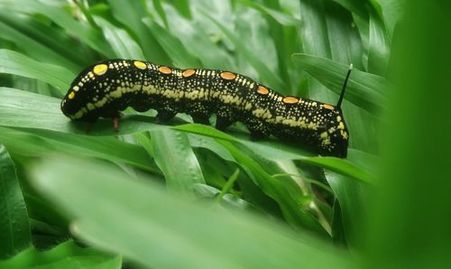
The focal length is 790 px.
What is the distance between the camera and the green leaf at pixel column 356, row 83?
The depth is 20.0 cm.
